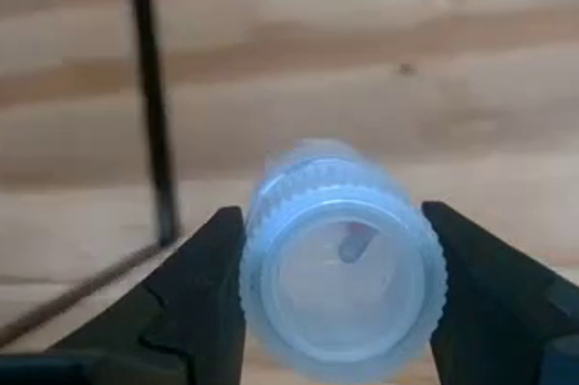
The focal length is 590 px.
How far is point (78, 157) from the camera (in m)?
0.29
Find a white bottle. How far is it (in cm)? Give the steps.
Location: (342, 284)
Endpoints: (257, 335), (408, 202)
Size in pixels = √((408 - 257)² + (335 - 202)²) = 201 px
Real size ≈ 3.1 cm
Depth = focal length × real size / size in pixels = 590 × 3.1 / 201 = 9.1 cm
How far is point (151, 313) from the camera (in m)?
0.07
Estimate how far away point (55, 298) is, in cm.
29.7
